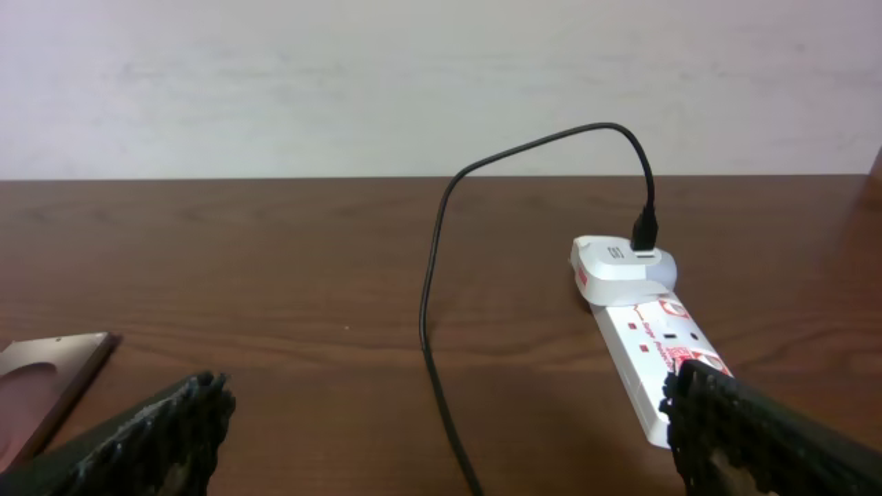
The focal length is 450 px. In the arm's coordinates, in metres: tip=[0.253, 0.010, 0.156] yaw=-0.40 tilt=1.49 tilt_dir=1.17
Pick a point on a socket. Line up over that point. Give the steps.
Socket: pixel (648, 331)
Where the gripper would land: below the image
Offset right in the image ≈ 0.145 m
Offset up in the image ≈ 0.182 m
Image right, in the arm's axes = (cos(yaw), sin(yaw)) = (cos(-0.40), sin(-0.40)) = (0.921, -0.389)
Image up, in the arm's axes = (-sin(yaw), cos(yaw)) = (0.389, 0.921)
Move = offset right · image right + offset up · image up = 0.145 · (0.921, -0.389) + 0.182 · (0.389, 0.921) = (0.204, 0.111) m
New position = tip + move = (0.253, 0.010) + (0.204, 0.111) = (0.457, 0.121) m
Distance to move = √(0.204² + 0.111²) = 0.232 m
Lined up before moving (within 0.02 m)? 0.232 ≥ 0.02, so no
